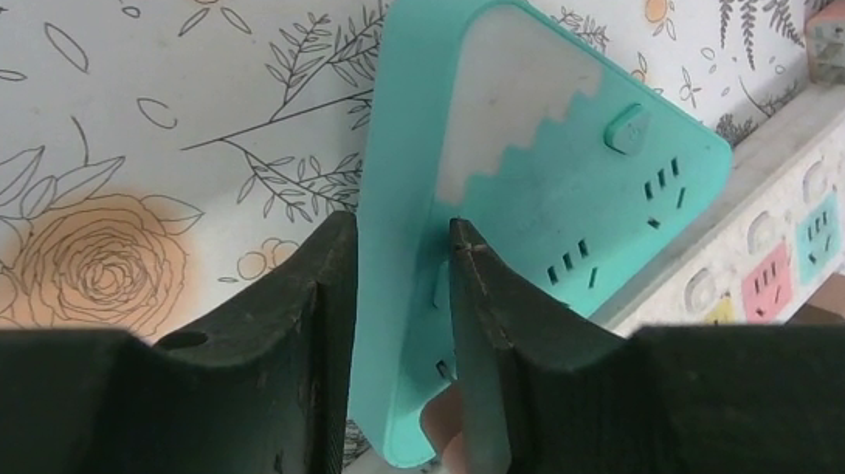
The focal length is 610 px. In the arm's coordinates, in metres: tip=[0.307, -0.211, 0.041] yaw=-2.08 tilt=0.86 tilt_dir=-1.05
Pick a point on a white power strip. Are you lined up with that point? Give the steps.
White power strip: pixel (814, 154)
Spot straight below the gripper: (399, 227)
Gap right in the picture ≈ 0.214 m
Gap up in the picture ≈ -0.001 m
Picture right, in the arm's axes = (cos(yaw), sin(yaw)) = (cos(-2.08), sin(-2.08)) = (-0.487, -0.873)
Picture up, in the arm's axes = (-sin(yaw), cos(yaw)) = (0.873, -0.487)
Move = gap right × picture right + gap up × picture up = 0.214 × (-0.487, -0.873) + (-0.001) × (0.873, -0.487) = (-0.105, -0.186) m
Target = tip + move = (0.307, -0.211) + (-0.105, -0.186) = (0.202, -0.397) m
Length of the move = √((-0.105)² + (-0.186)²) = 0.214 m
Lined up (within 0.02 m)? 0.214 ≥ 0.02, so no
